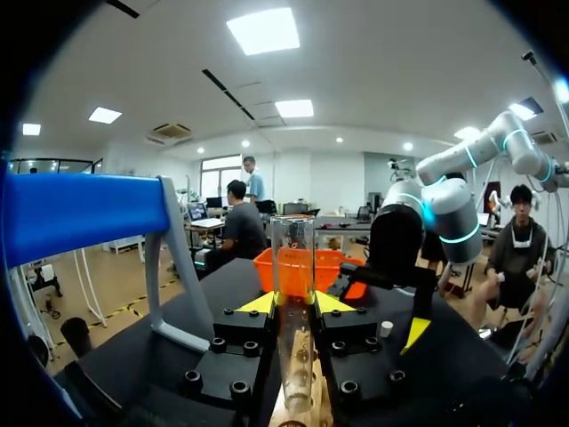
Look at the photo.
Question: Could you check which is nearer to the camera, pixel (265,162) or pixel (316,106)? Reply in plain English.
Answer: Closer: pixel (316,106)

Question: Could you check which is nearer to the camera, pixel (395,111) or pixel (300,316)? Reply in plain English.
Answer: Closer: pixel (300,316)

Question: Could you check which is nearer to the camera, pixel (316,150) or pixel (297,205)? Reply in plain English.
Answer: Closer: pixel (297,205)

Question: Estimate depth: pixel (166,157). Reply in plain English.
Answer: It's about 4.29 metres away.

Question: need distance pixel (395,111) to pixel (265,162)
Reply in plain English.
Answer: 3.88 metres

